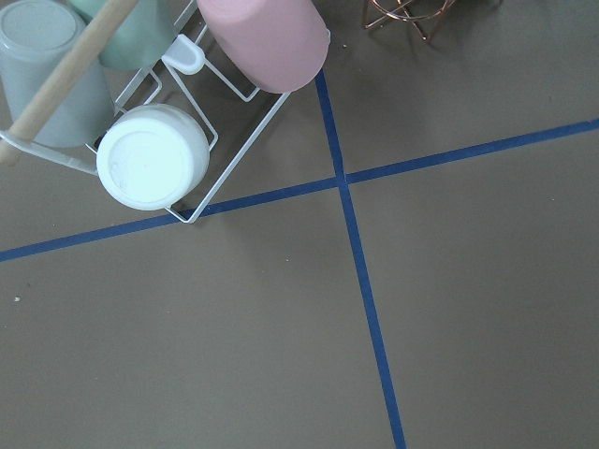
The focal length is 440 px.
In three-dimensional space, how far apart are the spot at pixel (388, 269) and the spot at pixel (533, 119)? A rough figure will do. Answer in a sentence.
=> The distance separating the spot at pixel (388, 269) and the spot at pixel (533, 119) is roughly 19 centimeters.
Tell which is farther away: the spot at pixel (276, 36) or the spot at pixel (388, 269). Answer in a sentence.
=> When the spot at pixel (276, 36) and the spot at pixel (388, 269) are compared by camera distance, the farther is the spot at pixel (388, 269).
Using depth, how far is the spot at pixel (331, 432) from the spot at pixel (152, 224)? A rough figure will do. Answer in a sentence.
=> Taking depth into account, the spot at pixel (331, 432) and the spot at pixel (152, 224) are 26 centimeters apart.
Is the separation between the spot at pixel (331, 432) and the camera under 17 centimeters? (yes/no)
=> No
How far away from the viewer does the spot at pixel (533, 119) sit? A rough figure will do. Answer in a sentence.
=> The spot at pixel (533, 119) has a depth from the camera of 40 centimeters.
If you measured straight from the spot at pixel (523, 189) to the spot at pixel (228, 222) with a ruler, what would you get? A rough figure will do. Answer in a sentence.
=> The actual distance between the spot at pixel (523, 189) and the spot at pixel (228, 222) is close to 28 centimeters.
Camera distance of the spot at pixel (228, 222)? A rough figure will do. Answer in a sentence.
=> The distance between the lens and the spot at pixel (228, 222) is 42 centimeters.
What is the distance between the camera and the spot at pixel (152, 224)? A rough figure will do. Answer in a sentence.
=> The depth at the spot at pixel (152, 224) is 43 centimeters.
